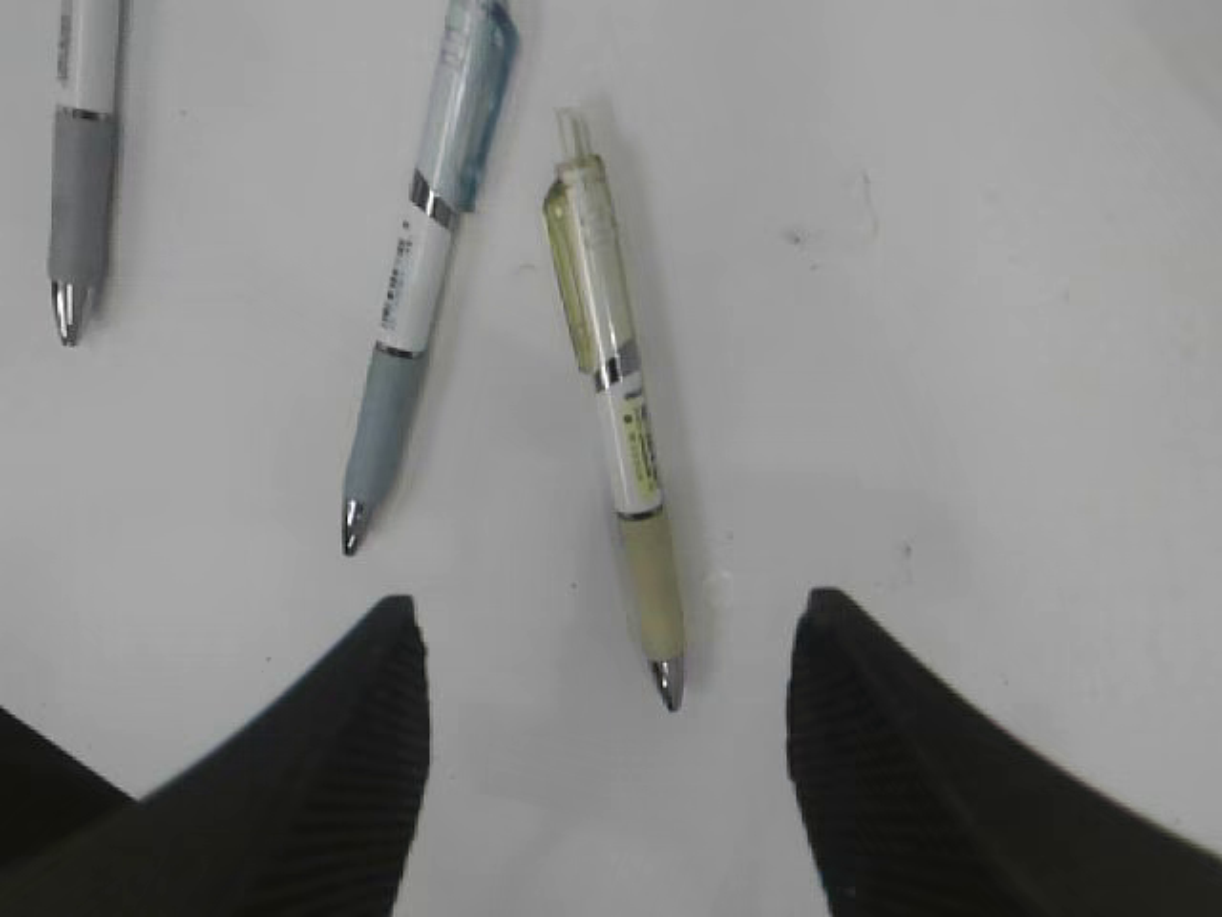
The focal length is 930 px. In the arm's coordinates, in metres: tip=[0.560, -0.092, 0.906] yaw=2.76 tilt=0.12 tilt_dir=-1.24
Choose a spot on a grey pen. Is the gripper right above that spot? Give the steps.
Grey pen: at (81, 134)
Spot straight below the gripper: (632, 380)
Offset right in the image ≈ -0.129 m
Offset up in the image ≈ 0.054 m
Image right, in the arm's axes = (cos(yaw), sin(yaw)) = (cos(2.76), sin(2.76)) = (-0.928, 0.372)
Image up, in the arm's axes = (-sin(yaw), cos(yaw)) = (-0.372, -0.928)
Move = offset right × image right + offset up × image up = -0.129 × (-0.928, 0.372) + 0.054 × (-0.372, -0.928) = (0.100, -0.098) m
Goal = tip + move = (0.560, -0.092) + (0.100, -0.098) = (0.660, -0.190) m
Length of the move = √(0.100² + (-0.098)²) = 0.140 m
Lined up (within 0.02 m)? 0.140 ≥ 0.02, so no
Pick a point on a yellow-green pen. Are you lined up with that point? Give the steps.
Yellow-green pen: at (613, 405)
Spot straight below the gripper: (632, 380)
Offset right in the image ≈ -0.005 m
Offset up in the image ≈ -0.007 m
Image right, in the arm's axes = (cos(yaw), sin(yaw)) = (cos(2.76), sin(2.76)) = (-0.928, 0.372)
Image up, in the arm's axes = (-sin(yaw), cos(yaw)) = (-0.372, -0.928)
Move = offset right × image right + offset up × image up = -0.005 × (-0.928, 0.372) + (-0.007) × (-0.372, -0.928) = (0.007, 0.005) m
Goal = tip + move = (0.560, -0.092) + (0.007, 0.005) = (0.567, -0.087) m
Length of the move = √(0.007² + 0.005²) = 0.009 m
Lined up (within 0.02 m)? 0.009 < 0.02, so yes
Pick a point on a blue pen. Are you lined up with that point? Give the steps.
Blue pen: at (422, 268)
Spot straight below the gripper: (632, 380)
Offset right in the image ≈ -0.049 m
Offset up in the image ≈ 0.026 m
Image right, in the arm's axes = (cos(yaw), sin(yaw)) = (cos(2.76), sin(2.76)) = (-0.928, 0.372)
Image up, in the arm's axes = (-sin(yaw), cos(yaw)) = (-0.372, -0.928)
Move = offset right × image right + offset up × image up = -0.049 × (-0.928, 0.372) + 0.026 × (-0.372, -0.928) = (0.036, -0.042) m
Goal = tip + move = (0.560, -0.092) + (0.036, -0.042) = (0.596, -0.134) m
Length of the move = √(0.036² + (-0.042)²) = 0.055 m
Lined up (within 0.02 m)? 0.055 ≥ 0.02, so no
